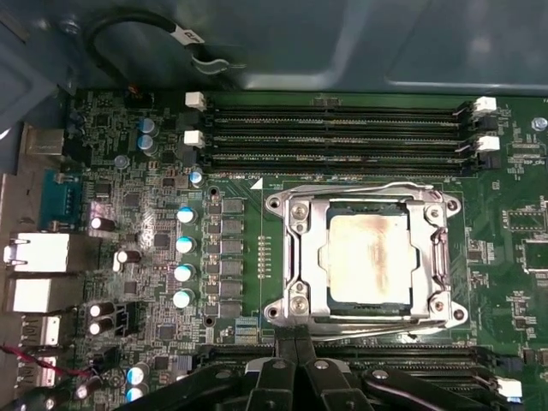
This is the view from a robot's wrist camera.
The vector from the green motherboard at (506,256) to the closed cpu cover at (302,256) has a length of 0.108 metres.
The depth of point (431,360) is 0.165 metres.
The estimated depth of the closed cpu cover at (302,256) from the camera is 0.170 metres.
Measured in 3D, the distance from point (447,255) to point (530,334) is 0.059 metres.
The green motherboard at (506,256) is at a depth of 0.176 metres.
